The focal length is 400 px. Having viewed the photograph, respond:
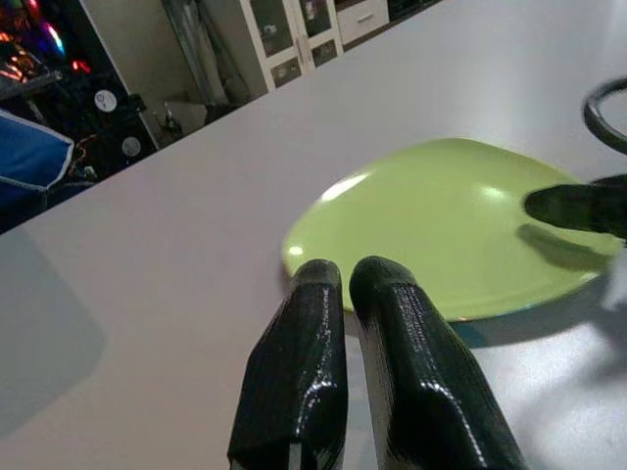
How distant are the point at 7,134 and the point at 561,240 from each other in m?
0.772

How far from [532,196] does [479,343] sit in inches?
4.85

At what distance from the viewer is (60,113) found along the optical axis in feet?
2.884

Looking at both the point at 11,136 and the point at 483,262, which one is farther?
the point at 11,136

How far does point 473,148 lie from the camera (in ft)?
1.141

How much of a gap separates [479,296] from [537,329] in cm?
3.5

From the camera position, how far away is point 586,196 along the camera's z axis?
0.221m

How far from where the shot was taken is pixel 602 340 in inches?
7.53

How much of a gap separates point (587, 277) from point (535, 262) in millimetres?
28

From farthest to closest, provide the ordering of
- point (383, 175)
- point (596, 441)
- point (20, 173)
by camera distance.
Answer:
point (20, 173)
point (383, 175)
point (596, 441)

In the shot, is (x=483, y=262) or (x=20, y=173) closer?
(x=483, y=262)

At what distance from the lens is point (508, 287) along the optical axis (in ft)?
0.755

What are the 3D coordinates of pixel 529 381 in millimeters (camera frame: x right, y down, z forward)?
(98, 68, 184)

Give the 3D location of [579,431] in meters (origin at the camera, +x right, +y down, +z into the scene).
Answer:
(0.107, 0.081, 0.163)

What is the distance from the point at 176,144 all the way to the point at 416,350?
655mm

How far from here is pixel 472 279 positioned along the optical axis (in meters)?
0.242

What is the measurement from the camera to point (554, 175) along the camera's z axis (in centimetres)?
29.0

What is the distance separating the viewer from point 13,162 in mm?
626

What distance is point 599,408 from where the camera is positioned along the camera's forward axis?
0.551 feet

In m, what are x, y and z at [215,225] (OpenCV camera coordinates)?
(-0.099, -0.008, 0.388)

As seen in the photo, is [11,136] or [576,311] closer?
[576,311]

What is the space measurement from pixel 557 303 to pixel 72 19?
3.955ft

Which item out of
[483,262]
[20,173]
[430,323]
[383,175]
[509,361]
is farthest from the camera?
[20,173]
